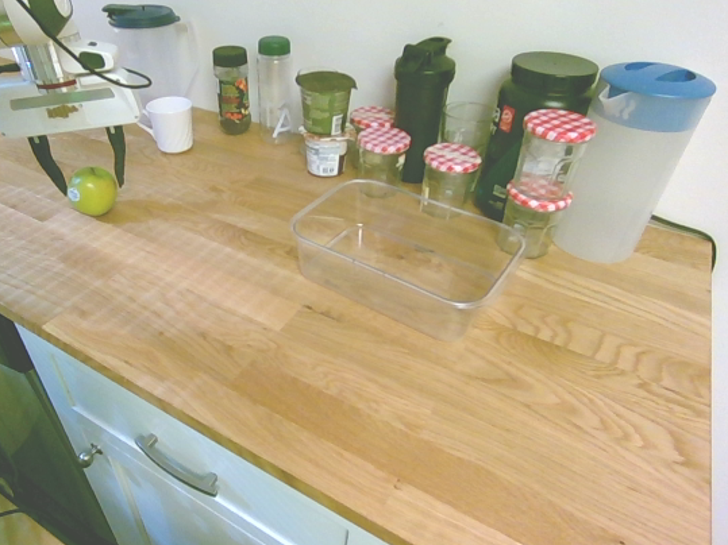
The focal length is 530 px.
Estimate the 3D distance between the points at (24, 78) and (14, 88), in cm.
2.6
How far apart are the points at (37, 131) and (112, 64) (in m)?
0.152
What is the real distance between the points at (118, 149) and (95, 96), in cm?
8.0
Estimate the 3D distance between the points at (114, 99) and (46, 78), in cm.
8.7
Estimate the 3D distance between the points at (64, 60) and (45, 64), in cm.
2.4
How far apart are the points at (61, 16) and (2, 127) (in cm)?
21.7
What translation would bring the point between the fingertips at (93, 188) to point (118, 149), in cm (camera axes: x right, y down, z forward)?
5.1, -5.2, -3.9
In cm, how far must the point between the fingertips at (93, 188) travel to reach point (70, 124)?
10.7
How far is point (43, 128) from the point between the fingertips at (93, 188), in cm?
11.2
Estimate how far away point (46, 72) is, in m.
0.686
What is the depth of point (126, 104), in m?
0.744
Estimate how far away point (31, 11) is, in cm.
57.1
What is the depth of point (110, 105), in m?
0.743
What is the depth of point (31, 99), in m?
0.727
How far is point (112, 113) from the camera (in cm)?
74.9
